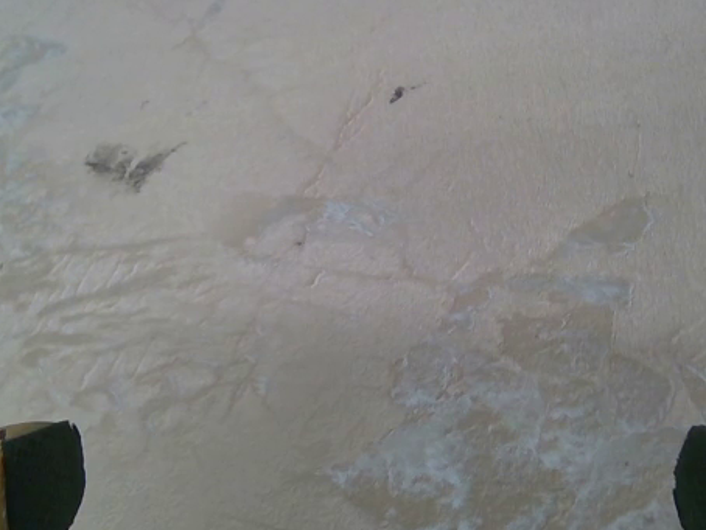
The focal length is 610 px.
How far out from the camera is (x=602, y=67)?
21.0 centimetres

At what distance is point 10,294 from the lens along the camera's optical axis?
192mm

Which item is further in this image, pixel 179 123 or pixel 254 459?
pixel 179 123

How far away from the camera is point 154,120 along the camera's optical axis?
22.7 centimetres

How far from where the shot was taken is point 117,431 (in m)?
0.162

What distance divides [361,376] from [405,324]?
0.019 meters

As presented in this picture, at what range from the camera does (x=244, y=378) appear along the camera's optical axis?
6.52 inches

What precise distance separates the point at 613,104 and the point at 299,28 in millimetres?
126

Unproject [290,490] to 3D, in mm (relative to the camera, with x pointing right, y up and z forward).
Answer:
(-15, -53, 148)

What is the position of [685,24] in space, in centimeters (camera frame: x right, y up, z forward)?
(12.3, 8.9, 21.7)

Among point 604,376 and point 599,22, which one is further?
point 599,22

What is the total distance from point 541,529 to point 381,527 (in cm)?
3.5

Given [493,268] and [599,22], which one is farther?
[599,22]

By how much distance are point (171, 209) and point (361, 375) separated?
0.287ft

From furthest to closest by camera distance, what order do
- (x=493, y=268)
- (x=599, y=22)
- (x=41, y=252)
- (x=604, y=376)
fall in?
1. (x=599, y=22)
2. (x=41, y=252)
3. (x=493, y=268)
4. (x=604, y=376)

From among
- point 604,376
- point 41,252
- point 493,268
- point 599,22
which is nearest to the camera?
point 604,376

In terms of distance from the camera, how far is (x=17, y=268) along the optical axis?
0.197 m

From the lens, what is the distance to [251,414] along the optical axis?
0.160m

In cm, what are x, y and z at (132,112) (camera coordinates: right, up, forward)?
(-8.3, 5.8, 23.1)

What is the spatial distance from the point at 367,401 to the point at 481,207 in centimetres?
6.9

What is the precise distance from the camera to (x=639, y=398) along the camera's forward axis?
0.485 ft

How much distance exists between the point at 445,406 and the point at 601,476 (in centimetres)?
3.8

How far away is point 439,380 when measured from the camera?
158mm
